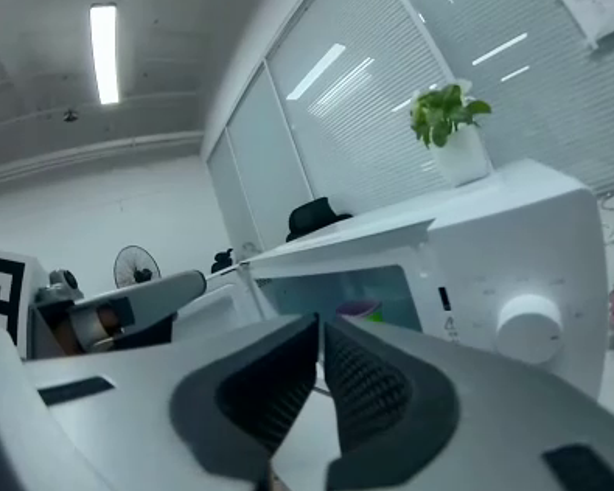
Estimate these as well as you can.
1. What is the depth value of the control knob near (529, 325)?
about 0.09 metres
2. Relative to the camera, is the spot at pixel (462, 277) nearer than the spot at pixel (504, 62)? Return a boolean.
true
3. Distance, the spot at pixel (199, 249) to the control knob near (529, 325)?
about 3.56 metres
